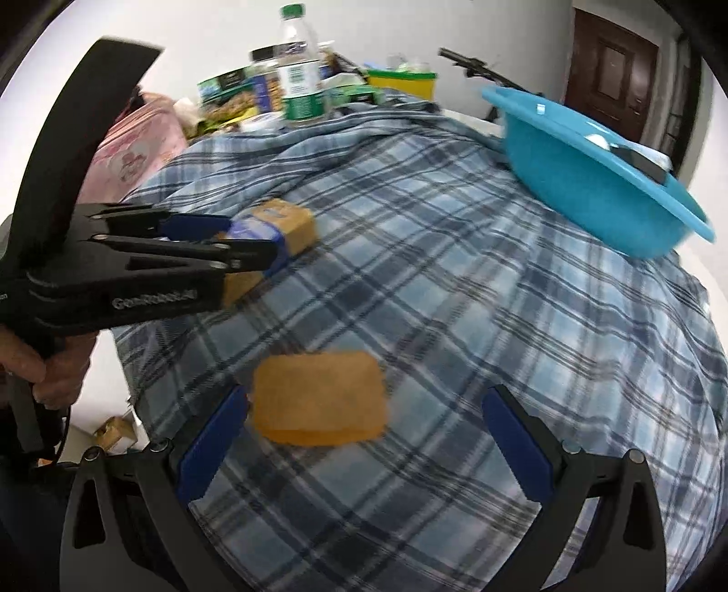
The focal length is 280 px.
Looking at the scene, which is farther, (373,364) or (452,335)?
(452,335)

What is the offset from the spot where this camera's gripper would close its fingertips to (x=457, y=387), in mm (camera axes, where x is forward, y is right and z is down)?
(3, 47, 5)

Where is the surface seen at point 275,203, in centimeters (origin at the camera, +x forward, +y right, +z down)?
(19.2, -6.5, -7.5)

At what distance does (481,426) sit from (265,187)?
0.26 meters

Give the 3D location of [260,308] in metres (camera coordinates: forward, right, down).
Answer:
(0.168, -0.063, 0.003)

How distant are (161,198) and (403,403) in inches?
14.25

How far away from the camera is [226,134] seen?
0.30 metres

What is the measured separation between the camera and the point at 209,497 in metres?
0.10

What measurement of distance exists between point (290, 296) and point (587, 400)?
197 millimetres

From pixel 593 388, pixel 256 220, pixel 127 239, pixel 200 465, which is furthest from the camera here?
pixel 256 220

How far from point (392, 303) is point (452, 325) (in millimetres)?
38

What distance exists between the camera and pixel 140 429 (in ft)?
0.38

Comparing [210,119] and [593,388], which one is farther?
[210,119]

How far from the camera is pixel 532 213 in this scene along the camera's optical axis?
8.81 inches

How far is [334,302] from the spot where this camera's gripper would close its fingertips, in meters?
0.06

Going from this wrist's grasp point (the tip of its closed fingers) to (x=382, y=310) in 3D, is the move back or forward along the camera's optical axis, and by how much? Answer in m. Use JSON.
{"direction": "forward", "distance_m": 0.035}

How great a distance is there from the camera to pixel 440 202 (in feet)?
0.78

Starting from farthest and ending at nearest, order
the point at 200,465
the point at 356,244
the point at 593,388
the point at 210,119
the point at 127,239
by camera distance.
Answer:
the point at 210,119, the point at 356,244, the point at 593,388, the point at 127,239, the point at 200,465

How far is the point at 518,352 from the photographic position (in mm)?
143

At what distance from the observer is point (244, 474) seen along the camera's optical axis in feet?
0.34

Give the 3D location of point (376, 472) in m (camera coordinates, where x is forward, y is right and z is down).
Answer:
(0.108, 0.006, 0.074)

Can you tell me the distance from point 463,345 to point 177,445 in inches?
5.47

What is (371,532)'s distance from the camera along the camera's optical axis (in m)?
0.09

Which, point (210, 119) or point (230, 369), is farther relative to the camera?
point (210, 119)

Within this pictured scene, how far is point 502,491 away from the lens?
95 mm

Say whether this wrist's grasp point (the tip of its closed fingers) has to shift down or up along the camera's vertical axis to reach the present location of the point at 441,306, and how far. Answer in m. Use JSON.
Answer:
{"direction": "up", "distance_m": 0.035}

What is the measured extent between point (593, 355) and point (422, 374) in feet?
0.40
